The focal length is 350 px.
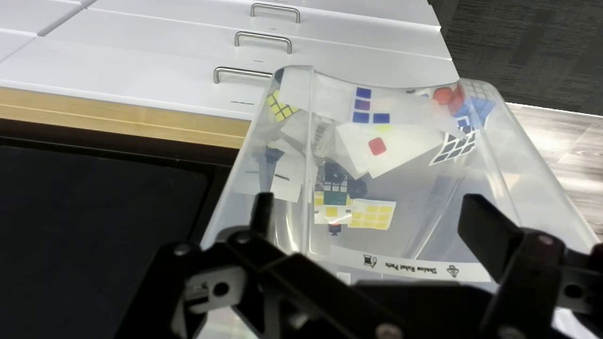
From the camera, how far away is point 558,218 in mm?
234

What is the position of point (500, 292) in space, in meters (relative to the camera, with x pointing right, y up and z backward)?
(0.048, -0.030, -0.084)

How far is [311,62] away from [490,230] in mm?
580

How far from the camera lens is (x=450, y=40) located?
1269mm

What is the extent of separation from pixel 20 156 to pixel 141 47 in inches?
10.94

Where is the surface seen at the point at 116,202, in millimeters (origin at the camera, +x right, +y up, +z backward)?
(-235, -40, -436)

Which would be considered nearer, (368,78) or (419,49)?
(368,78)

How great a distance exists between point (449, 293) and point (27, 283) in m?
0.424

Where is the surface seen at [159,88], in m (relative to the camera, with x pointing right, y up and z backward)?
(-0.228, 0.130, -0.548)

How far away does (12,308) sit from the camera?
33.7cm

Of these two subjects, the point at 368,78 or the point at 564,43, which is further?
the point at 564,43

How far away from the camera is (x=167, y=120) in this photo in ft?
1.641

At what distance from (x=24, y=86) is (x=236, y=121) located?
330 millimetres

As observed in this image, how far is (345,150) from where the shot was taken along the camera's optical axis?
1.075 ft

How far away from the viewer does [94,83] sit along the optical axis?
1.778 ft

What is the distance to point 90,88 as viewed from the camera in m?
0.533

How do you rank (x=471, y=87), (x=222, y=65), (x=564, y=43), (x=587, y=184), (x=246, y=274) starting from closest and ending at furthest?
(x=246, y=274) → (x=471, y=87) → (x=222, y=65) → (x=564, y=43) → (x=587, y=184)

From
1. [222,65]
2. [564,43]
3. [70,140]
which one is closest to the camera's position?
[70,140]

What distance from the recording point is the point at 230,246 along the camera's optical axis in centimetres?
11.1

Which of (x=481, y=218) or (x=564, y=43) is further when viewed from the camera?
(x=564, y=43)

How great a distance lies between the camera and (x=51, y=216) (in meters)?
0.413

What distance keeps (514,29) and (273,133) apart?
1281 millimetres

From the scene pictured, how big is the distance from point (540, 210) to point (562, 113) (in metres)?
1.522
